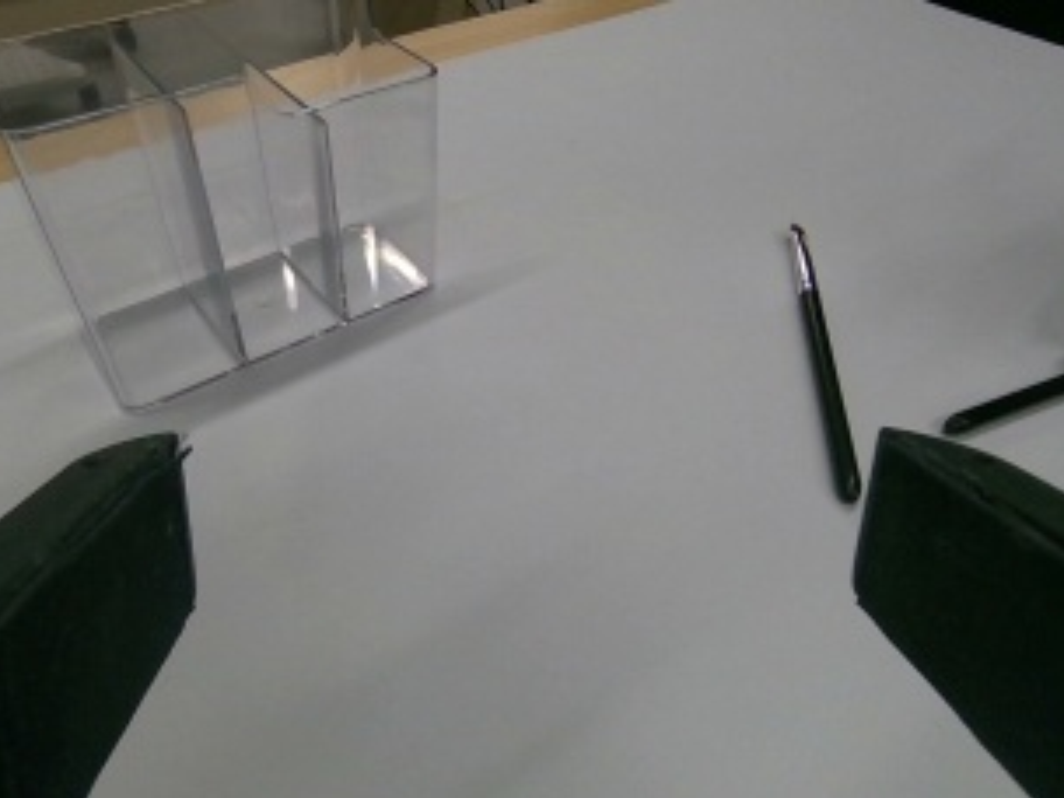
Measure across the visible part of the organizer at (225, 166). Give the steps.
True size ≈ 12.5 cm
Edges: (45, 234), (432, 70)
Apparent size = √((432 − 45)² + (234 − 70)²) = 420 px
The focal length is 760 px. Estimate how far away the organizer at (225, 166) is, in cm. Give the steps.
Depth = focal length × true size ÷ apparent size = 760 × 12.5 ÷ 420 = 22.6 cm
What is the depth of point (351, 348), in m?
0.279
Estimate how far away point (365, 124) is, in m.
0.236
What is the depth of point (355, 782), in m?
0.177
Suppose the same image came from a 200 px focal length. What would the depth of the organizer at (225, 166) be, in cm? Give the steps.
Depth = focal length × true size ÷ apparent size = 200 × 12.5 ÷ 420 = 6.0 cm
